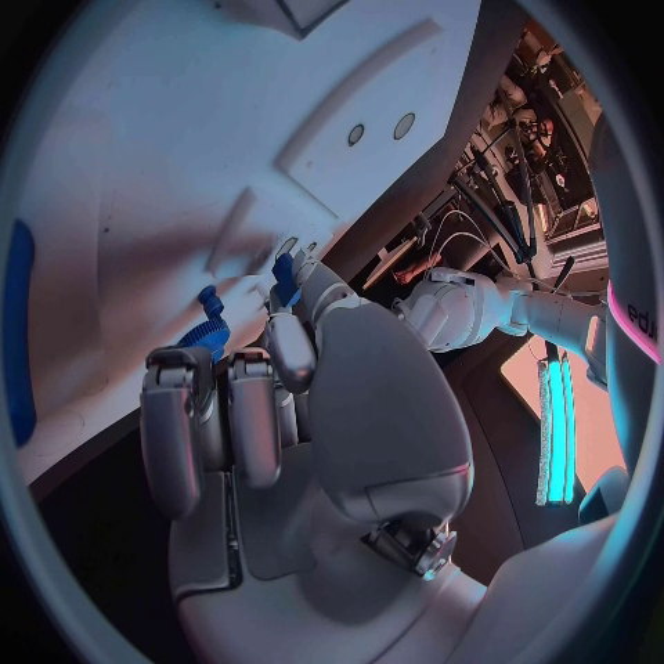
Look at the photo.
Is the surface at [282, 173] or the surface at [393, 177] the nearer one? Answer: surface at [282, 173]
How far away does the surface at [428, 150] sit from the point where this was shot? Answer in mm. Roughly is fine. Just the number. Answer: 176
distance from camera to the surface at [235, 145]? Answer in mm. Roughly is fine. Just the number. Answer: 56
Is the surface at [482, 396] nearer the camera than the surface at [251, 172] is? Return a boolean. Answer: False
